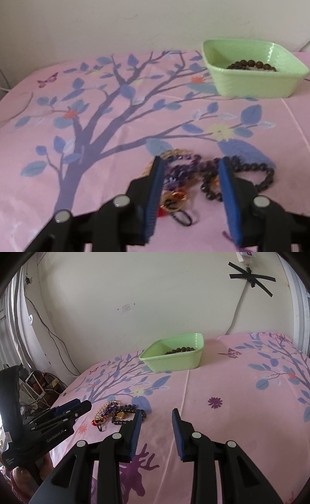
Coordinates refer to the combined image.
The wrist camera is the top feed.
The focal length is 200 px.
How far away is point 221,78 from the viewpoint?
10.62 inches

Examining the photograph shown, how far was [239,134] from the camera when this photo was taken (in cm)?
23.2

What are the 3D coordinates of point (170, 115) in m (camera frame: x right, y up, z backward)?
(0.021, 0.014, -0.275)

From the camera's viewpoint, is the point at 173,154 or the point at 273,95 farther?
the point at 273,95

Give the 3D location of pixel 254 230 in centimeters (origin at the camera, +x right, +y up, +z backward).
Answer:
(3.4, -3.9, -5.9)

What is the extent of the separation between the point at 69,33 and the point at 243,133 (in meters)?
0.447

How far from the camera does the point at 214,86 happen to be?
0.323 m

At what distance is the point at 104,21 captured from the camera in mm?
408

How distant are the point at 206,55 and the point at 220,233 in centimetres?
26.1

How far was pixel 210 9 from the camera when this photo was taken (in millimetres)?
370

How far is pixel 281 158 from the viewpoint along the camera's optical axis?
0.634 ft

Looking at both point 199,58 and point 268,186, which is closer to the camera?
point 268,186

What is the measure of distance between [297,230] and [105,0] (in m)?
0.479

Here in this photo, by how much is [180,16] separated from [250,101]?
0.249m

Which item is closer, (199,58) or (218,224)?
(218,224)

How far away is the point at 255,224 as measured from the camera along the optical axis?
62mm

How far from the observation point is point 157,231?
160 mm
